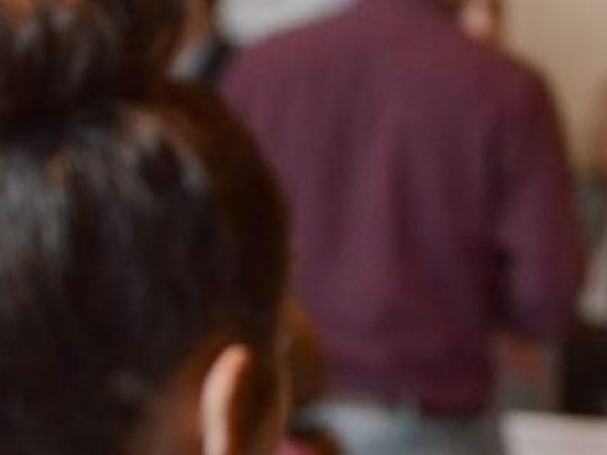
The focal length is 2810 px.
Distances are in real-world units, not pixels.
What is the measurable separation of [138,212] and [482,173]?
10.1ft

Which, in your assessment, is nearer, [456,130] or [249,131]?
[249,131]

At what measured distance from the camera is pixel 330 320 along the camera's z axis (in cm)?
442

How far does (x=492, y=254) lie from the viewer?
444cm

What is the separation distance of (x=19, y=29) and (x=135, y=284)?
131mm

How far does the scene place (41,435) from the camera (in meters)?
1.28

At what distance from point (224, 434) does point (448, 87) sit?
3021mm

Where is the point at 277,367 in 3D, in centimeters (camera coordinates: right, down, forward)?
(-1, 7, 135)

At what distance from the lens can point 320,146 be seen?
14.3 feet

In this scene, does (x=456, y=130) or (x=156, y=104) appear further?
(x=456, y=130)

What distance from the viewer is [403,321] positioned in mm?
4342

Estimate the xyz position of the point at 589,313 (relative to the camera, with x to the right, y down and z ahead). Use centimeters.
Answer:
(81, 25, 795)

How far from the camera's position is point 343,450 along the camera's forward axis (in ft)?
13.9

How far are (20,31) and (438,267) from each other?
311 centimetres

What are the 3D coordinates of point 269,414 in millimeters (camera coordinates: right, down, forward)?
(-16, 90, 1352)

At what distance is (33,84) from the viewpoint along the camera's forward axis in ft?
4.21

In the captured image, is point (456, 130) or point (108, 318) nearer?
point (108, 318)

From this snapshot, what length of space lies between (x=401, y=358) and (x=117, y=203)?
305 cm

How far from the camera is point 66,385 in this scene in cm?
127

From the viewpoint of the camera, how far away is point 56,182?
4.12ft

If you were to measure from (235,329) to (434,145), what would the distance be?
3.01m
